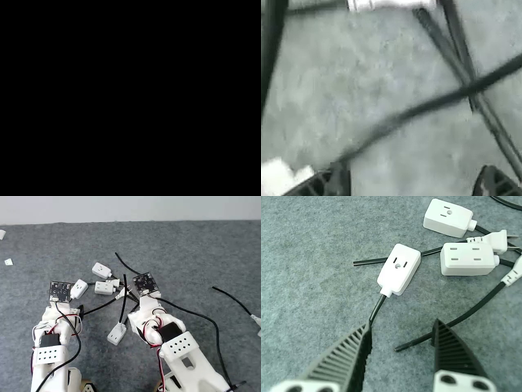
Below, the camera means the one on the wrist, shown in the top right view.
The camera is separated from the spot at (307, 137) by 200 millimeters.
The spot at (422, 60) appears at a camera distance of 205 millimeters.
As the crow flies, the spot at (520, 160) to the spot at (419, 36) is 68 millimeters.
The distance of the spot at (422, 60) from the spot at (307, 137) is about 61 millimeters.
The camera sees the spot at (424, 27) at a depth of 206 millimeters.
